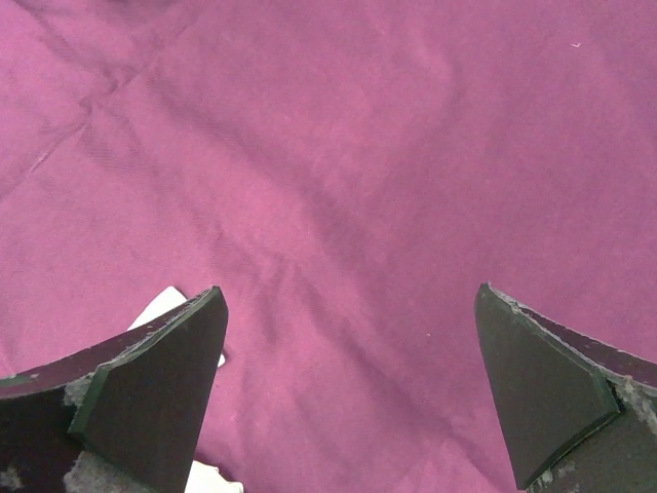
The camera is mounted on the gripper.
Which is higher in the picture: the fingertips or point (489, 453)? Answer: the fingertips
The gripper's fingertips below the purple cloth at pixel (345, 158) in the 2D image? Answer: yes
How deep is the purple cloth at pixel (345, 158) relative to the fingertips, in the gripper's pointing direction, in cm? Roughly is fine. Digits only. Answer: 15
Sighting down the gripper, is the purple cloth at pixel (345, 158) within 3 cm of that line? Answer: no
